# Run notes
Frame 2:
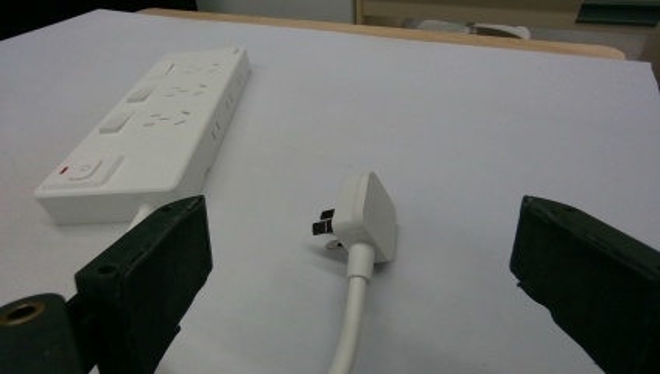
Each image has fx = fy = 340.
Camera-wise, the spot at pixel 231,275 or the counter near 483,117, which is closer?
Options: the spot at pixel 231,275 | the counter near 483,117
the spot at pixel 231,275
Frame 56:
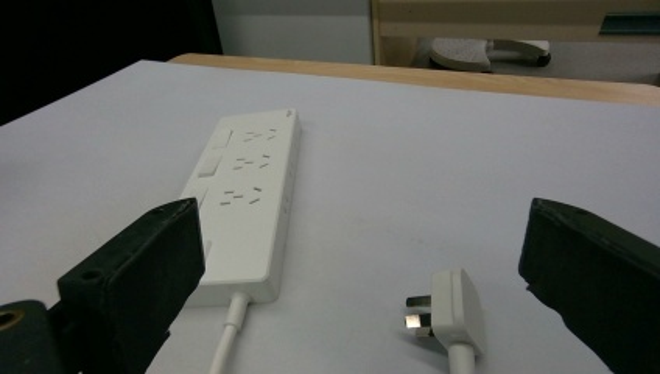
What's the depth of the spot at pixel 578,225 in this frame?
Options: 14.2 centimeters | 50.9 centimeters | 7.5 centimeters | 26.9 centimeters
7.5 centimeters
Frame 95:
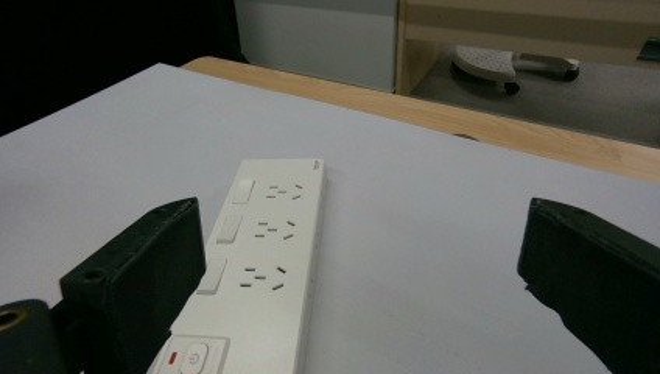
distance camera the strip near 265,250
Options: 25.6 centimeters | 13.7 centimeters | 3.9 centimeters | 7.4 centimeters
25.6 centimeters
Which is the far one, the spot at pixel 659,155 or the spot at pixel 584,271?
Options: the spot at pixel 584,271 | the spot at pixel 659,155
the spot at pixel 659,155
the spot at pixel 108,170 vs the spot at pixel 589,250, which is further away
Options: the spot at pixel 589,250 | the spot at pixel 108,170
the spot at pixel 108,170
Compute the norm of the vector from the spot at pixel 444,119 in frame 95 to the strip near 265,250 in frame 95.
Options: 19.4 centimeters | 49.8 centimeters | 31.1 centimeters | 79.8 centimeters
31.1 centimeters
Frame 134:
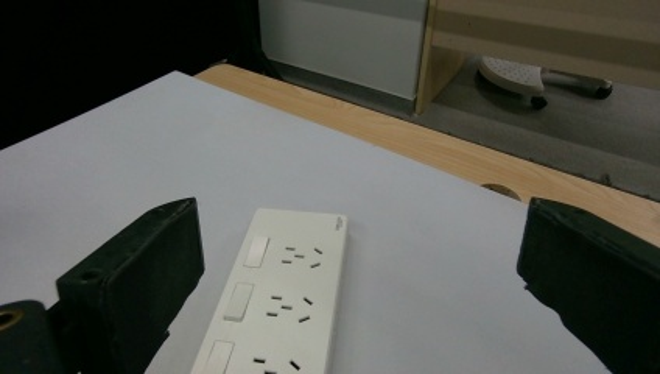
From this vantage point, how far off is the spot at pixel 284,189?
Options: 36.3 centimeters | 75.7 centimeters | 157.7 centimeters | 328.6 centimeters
36.3 centimeters
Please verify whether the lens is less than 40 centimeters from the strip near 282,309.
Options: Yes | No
Yes
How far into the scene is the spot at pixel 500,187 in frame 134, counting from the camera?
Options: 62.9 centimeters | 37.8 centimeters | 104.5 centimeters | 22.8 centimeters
37.8 centimeters
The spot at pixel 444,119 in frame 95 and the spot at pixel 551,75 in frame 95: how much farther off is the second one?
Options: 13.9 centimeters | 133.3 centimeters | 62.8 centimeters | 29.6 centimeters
133.3 centimeters
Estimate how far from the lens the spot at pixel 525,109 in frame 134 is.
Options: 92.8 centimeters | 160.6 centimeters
160.6 centimeters
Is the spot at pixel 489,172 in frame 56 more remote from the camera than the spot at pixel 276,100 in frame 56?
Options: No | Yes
No
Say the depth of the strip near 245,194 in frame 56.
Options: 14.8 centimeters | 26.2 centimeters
26.2 centimeters
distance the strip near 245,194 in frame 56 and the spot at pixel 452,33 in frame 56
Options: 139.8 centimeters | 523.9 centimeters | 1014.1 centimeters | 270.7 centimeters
139.8 centimeters
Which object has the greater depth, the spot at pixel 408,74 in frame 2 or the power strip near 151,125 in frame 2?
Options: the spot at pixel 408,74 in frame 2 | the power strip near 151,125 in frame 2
the spot at pixel 408,74 in frame 2
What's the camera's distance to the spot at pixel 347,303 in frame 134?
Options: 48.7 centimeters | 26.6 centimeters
26.6 centimeters
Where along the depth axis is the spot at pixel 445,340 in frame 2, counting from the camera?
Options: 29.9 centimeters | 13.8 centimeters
13.8 centimeters
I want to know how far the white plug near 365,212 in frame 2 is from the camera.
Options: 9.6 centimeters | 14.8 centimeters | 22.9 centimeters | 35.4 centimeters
14.8 centimeters
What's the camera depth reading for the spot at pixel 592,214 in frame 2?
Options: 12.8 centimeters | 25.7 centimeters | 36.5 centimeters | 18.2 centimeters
18.2 centimeters
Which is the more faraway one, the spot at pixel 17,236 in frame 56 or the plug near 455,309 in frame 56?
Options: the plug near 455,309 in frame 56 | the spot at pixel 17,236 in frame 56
the spot at pixel 17,236 in frame 56
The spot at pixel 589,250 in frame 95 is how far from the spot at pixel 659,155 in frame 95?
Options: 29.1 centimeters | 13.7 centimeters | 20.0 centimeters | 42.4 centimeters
42.4 centimeters
